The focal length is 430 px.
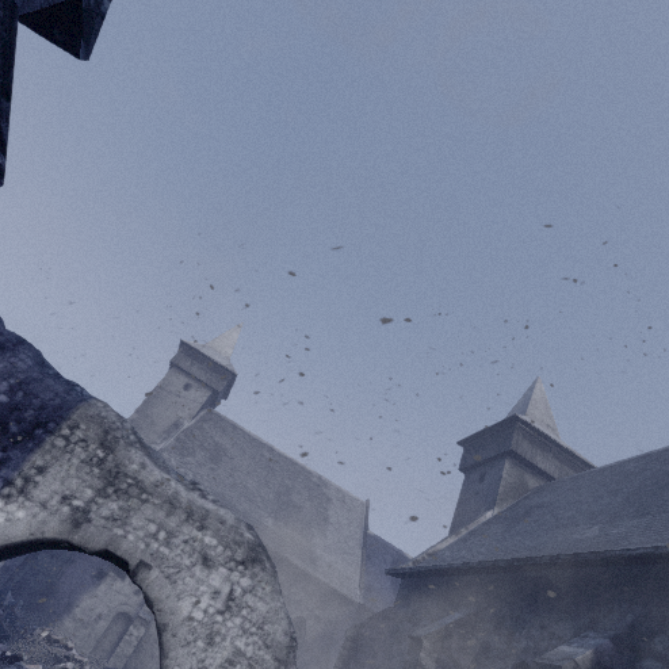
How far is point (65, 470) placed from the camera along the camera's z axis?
196 inches

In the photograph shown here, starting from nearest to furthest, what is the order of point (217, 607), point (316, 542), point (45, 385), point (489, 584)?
point (217, 607) → point (45, 385) → point (489, 584) → point (316, 542)

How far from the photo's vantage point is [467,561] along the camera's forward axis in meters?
12.7

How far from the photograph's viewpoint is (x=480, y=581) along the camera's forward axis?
1197 centimetres

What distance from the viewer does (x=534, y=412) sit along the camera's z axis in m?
22.0

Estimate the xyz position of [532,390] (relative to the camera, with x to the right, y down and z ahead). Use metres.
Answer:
(10.36, 2.93, 23.44)

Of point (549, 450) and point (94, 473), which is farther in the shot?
point (549, 450)

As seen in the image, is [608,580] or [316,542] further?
[316,542]

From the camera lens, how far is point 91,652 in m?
17.8

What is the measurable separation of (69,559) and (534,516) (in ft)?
63.2

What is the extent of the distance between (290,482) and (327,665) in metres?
9.43

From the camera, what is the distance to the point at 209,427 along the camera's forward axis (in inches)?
1070

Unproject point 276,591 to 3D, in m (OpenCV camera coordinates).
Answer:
(-0.67, 2.89, 4.92)

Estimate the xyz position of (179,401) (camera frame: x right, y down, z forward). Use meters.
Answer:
(-9.77, 4.17, 26.71)

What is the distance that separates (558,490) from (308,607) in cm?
1325

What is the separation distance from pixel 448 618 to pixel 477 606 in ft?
2.62

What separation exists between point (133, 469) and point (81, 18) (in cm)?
535

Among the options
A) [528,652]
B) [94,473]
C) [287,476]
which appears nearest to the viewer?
[94,473]

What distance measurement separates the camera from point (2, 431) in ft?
16.4

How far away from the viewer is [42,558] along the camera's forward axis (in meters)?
17.9

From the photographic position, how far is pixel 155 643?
735 inches

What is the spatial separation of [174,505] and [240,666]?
5.83 ft
